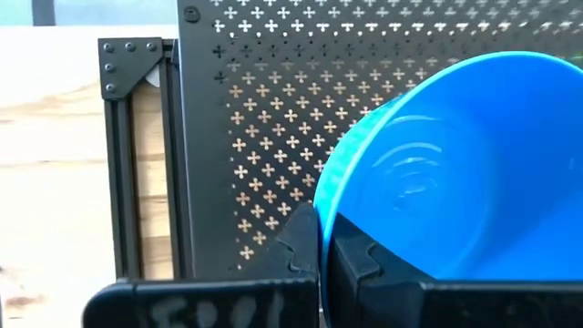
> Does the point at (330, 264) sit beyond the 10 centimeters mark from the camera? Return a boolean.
False
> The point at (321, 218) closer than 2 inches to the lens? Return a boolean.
False
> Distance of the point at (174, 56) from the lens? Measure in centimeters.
About 29.8 centimeters
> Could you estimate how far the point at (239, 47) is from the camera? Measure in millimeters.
About 176 millimeters
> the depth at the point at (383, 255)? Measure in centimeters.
About 6.9 centimeters
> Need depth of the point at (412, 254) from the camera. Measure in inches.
About 5.6 inches
